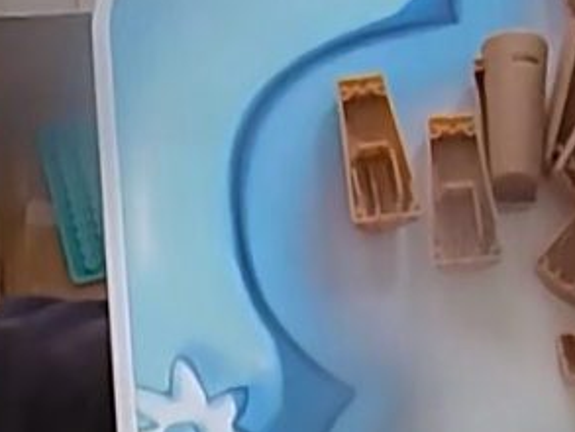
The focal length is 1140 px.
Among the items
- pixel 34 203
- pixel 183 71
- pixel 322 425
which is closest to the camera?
pixel 322 425

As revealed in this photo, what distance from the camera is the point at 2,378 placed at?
15.88 inches

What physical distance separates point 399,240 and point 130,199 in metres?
0.085

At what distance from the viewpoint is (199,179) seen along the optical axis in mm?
361

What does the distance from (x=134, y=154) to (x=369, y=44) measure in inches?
3.34

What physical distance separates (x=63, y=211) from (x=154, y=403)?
0.587 m

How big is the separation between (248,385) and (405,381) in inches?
1.83

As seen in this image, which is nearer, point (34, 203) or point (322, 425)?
point (322, 425)

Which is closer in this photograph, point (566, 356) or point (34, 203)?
point (566, 356)

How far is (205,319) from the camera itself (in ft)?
1.112

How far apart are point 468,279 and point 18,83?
562mm

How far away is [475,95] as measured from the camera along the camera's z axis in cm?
36.5

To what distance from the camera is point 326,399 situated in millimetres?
335

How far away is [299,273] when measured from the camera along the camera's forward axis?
347 mm

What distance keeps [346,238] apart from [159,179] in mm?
62

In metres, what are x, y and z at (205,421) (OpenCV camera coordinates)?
(-0.024, 0.059, 0.329)

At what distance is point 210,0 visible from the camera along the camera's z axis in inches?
15.08

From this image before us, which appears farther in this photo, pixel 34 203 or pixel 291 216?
pixel 34 203

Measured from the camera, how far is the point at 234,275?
34.6cm

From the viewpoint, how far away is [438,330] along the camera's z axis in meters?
0.344

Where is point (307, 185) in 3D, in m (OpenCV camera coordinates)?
(0.006, -0.009, 0.355)

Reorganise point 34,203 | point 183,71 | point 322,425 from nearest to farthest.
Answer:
1. point 322,425
2. point 183,71
3. point 34,203

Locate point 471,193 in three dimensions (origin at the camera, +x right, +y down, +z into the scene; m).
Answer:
(0.057, -0.007, 0.354)
